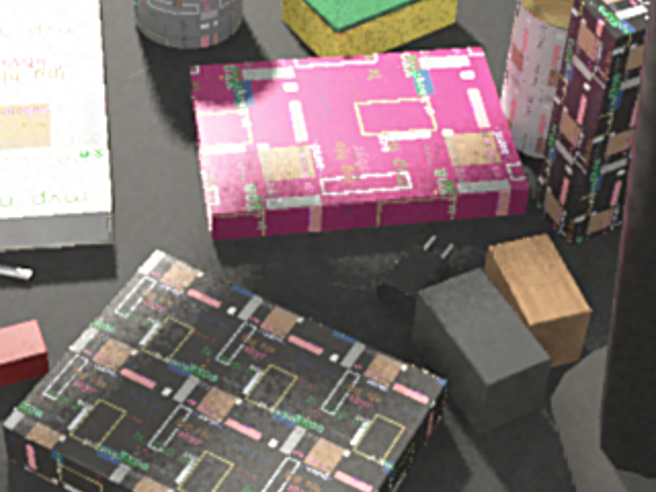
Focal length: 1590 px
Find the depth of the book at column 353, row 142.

roughly 1035 mm

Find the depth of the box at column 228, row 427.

roughly 866 mm

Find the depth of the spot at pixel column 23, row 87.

roughly 1046 mm

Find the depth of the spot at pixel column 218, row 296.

roughly 928 mm

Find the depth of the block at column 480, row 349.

roughly 893 mm

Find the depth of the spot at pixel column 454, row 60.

roughly 1095 mm

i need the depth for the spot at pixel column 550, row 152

roughly 995 mm

